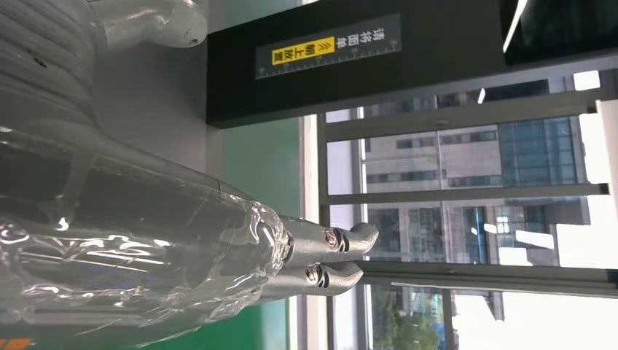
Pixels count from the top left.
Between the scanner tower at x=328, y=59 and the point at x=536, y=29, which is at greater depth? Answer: the scanner tower at x=328, y=59
